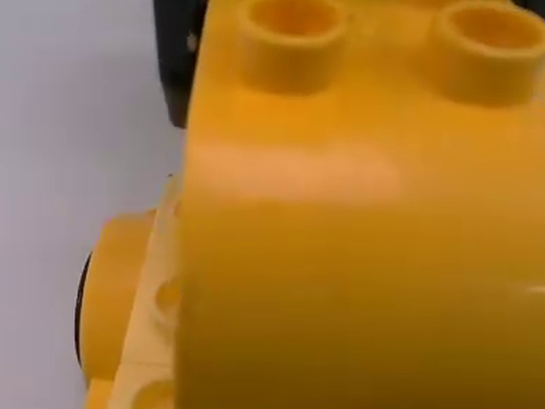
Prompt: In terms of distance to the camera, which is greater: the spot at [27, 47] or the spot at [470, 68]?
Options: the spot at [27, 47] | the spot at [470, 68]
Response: the spot at [27, 47]

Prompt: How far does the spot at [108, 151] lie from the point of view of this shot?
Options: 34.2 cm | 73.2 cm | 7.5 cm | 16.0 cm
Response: 16.0 cm

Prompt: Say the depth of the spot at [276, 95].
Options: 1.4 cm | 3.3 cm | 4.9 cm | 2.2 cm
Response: 4.9 cm

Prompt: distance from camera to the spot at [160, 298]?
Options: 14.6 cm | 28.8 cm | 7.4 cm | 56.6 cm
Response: 7.4 cm

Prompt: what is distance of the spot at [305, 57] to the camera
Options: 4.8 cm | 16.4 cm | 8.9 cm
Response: 4.8 cm

